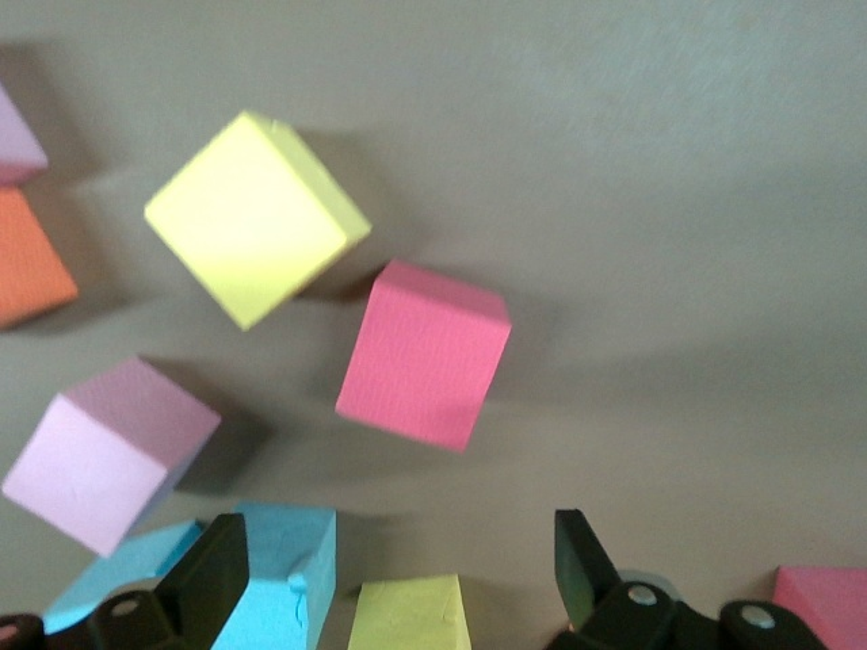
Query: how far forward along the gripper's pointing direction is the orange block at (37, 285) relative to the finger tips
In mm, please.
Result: 102 mm
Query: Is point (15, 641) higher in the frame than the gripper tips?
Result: No
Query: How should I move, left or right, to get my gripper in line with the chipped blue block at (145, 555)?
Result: Left
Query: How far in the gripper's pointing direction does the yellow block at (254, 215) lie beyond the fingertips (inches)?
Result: 2.1 in
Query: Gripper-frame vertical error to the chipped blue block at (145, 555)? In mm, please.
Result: 84 mm down
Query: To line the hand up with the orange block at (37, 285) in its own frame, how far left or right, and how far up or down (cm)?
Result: 18.5 cm left, then 6.9 cm up
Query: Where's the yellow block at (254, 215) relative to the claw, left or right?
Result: Left
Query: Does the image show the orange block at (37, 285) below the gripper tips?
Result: No
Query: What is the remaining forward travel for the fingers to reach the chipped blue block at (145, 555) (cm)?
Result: 12.2 cm
